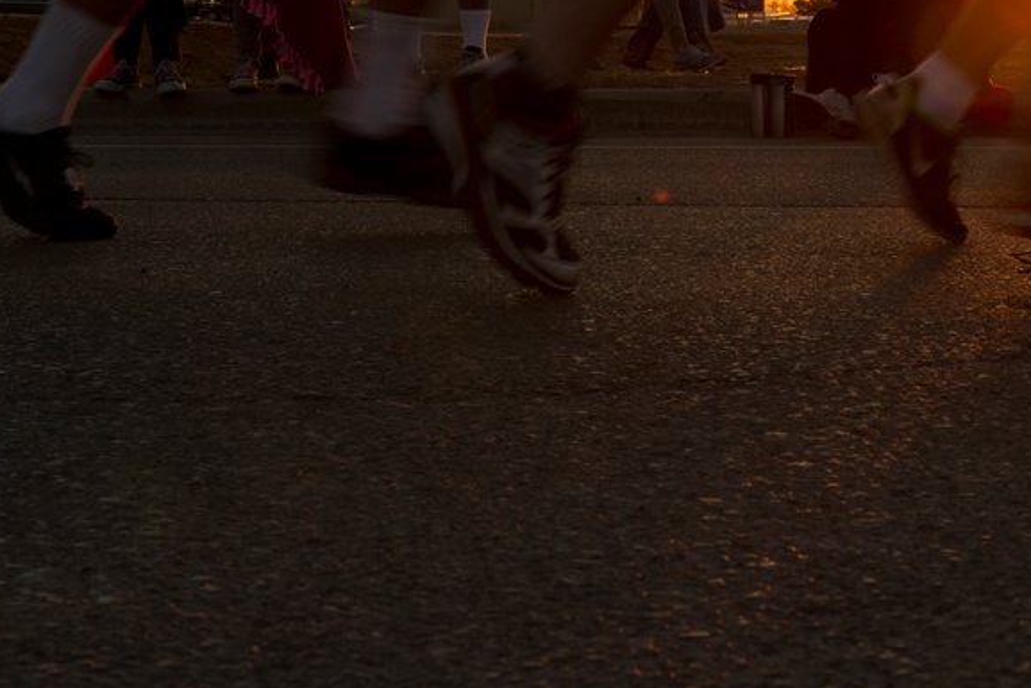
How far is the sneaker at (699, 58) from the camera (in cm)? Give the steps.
Opposite edges: (674, 55), (724, 63)
Actual span parallel to the image plane ≈ 28.4 cm
Apparent span = √((724 - 674)² + (63 - 55)²) = 51 px
Focal length ≈ 2210 px
Depth = focal length · actual span / apparent span = 2210 · 28.4 / 51 = 1230.7 cm
